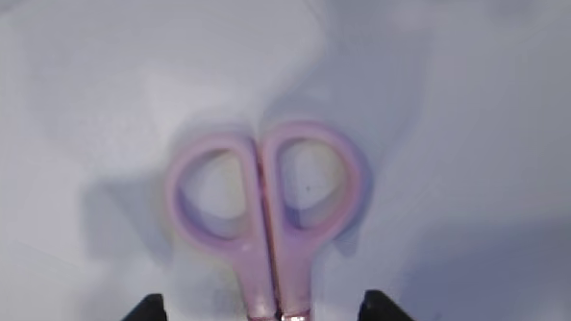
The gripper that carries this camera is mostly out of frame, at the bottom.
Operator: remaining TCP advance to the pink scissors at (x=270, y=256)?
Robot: In the pointing direction, the distance still to close between the jaws and the pink scissors at (x=270, y=256) is 1.8cm.
